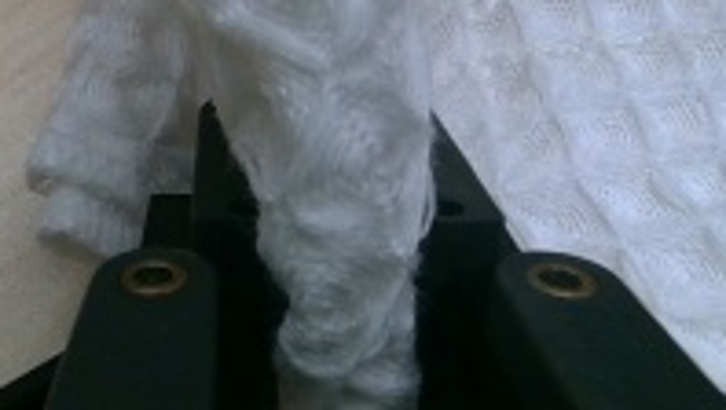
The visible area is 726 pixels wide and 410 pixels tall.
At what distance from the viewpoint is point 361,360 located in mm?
77

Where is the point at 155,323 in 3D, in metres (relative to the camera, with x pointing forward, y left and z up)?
(0.065, 0.017, -0.010)

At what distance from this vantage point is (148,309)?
6.7 cm

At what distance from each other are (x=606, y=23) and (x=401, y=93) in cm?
5.8

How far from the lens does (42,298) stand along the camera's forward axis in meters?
0.103

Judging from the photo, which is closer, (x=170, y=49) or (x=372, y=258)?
(x=372, y=258)

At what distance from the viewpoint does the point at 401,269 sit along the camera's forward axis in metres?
0.077

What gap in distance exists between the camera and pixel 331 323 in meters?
0.076

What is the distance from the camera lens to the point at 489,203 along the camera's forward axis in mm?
82

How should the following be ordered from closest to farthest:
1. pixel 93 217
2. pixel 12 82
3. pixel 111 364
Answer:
pixel 111 364 → pixel 93 217 → pixel 12 82

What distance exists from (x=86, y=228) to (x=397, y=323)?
0.128 feet

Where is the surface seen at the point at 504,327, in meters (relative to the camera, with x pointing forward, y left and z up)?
(0.073, -0.012, -0.010)

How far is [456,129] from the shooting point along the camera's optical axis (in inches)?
4.23

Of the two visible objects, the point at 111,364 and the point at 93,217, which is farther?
the point at 93,217

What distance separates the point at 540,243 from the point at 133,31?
58 millimetres

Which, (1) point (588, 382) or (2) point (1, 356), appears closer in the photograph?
(1) point (588, 382)

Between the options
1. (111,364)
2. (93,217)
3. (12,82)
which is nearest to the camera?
(111,364)

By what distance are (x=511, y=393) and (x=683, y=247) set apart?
1.62 inches

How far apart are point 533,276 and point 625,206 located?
0.114ft

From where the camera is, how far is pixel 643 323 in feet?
0.231

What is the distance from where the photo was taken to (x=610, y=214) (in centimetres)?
10.5

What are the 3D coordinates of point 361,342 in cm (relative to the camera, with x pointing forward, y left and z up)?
(7.7, 0.1, -1.3)

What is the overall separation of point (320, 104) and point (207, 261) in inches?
0.71
